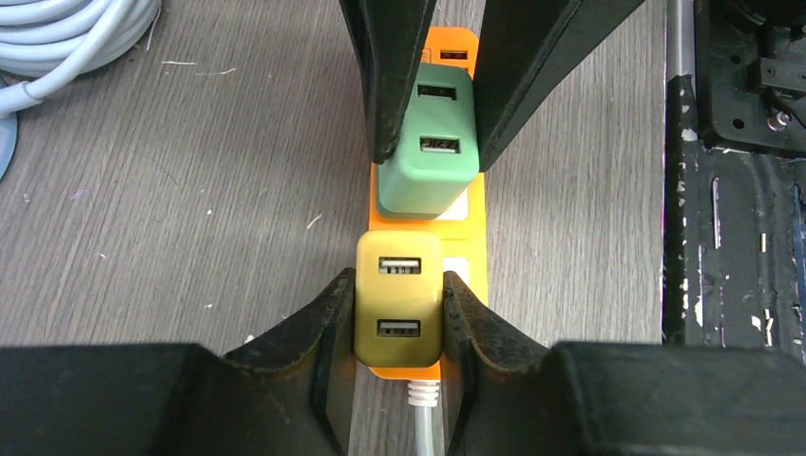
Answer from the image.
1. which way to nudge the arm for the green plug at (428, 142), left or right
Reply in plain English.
To bring the tool in line with the green plug at (428, 142), nudge it right.
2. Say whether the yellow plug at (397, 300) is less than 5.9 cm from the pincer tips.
Yes.
